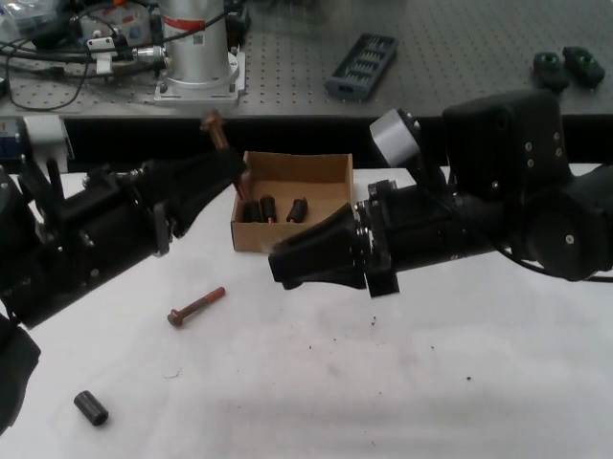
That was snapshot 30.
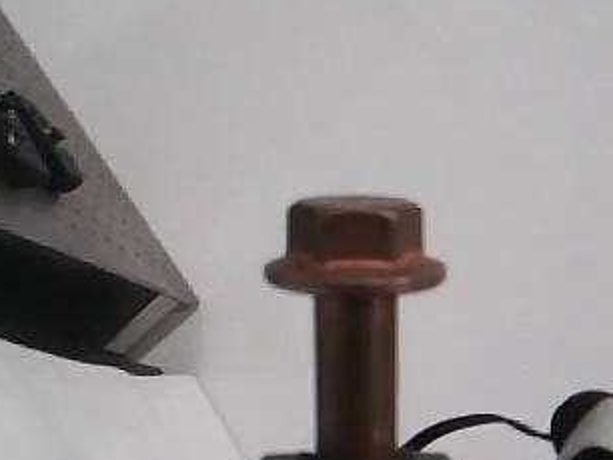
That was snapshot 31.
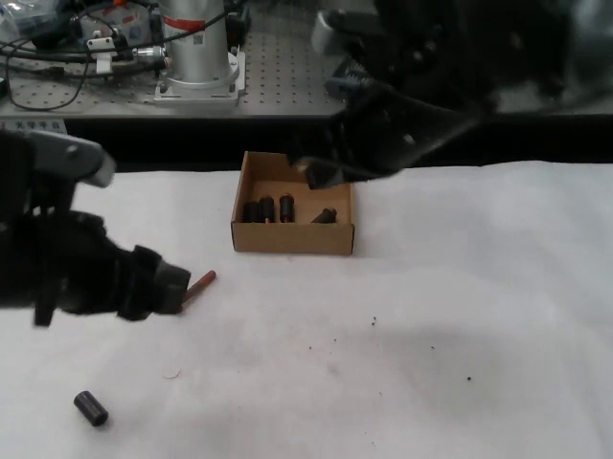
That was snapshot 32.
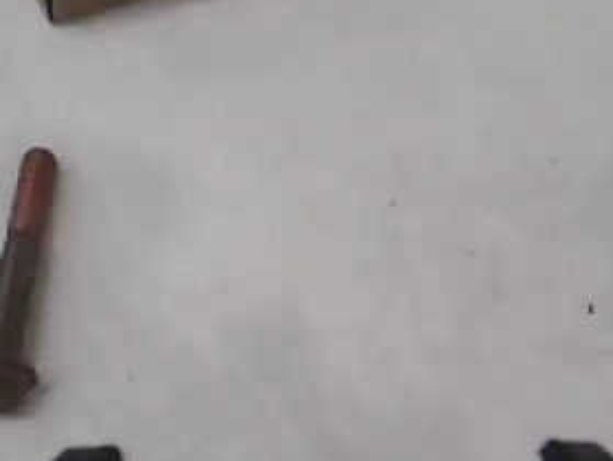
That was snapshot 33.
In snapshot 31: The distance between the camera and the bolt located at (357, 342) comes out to 104 mm.
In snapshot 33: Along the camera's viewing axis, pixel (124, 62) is 334 mm out.
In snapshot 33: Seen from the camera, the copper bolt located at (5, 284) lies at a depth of 283 mm.
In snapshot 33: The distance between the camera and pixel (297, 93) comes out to 338 mm.
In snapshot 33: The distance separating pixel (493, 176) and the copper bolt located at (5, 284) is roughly 148 mm.
